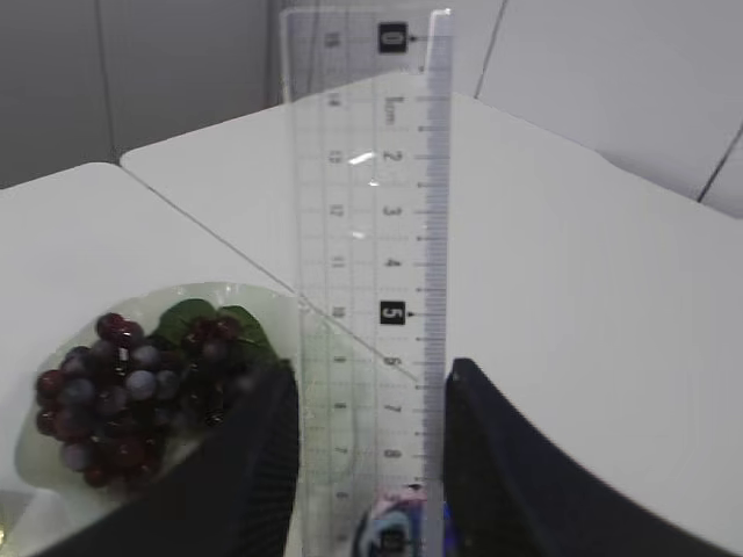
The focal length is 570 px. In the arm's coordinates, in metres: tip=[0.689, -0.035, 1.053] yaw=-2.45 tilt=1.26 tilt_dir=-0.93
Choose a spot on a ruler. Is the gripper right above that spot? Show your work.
Ruler: at (369, 267)
Going straight down, the gripper lands at: (368, 376)
Error right in the picture: about -0.003 m
Error up in the picture: about 0.008 m
Picture right, in the arm's axes = (cos(yaw), sin(yaw)) = (cos(-2.45), sin(-2.45)) = (-0.770, -0.638)
Picture up, in the arm's axes = (-sin(yaw), cos(yaw)) = (0.638, -0.770)
Move = error right * picture right + error up * picture up = -0.003 * (-0.770, -0.638) + 0.008 * (0.638, -0.770) = (0.007, -0.004) m
Target = tip + move = (0.689, -0.035) + (0.007, -0.004) = (0.696, -0.039) m
Length of the move = sqrt(0.007^2 + (-0.004)^2) = 0.008 m
Lined up (within 0.02 m)? 0.008 < 0.02, so yes
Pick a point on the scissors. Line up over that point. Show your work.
Scissors: at (389, 523)
Going straight down, the gripper lands at: (368, 376)
Error right in the picture: about 0.008 m
Error up in the picture: about -0.022 m
Picture right, in the arm's axes = (cos(yaw), sin(yaw)) = (cos(-2.45), sin(-2.45)) = (-0.770, -0.638)
Picture up, in the arm's axes = (-sin(yaw), cos(yaw)) = (0.638, -0.770)
Move = error right * picture right + error up * picture up = 0.008 * (-0.770, -0.638) + (-0.022) * (0.638, -0.770) = (-0.020, 0.012) m
Target = tip + move = (0.689, -0.035) + (-0.020, 0.012) = (0.669, -0.023) m
Length of the move = sqrt((-0.020)^2 + 0.012^2) = 0.023 m
Lined up to begin with (within 0.02 m)? 0.023 >= 0.02, so no
